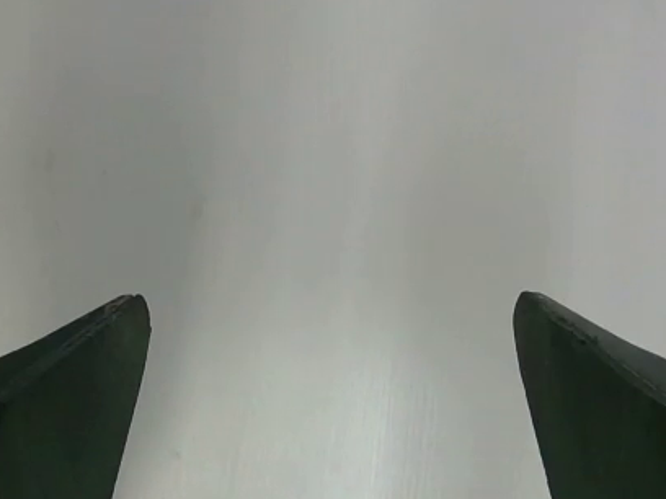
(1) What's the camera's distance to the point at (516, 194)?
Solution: About 45.3 cm.
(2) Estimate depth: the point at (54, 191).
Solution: About 37.1 cm.
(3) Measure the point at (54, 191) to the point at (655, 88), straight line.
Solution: About 44.2 cm.
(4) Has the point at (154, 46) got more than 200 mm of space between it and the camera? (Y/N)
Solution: Y.
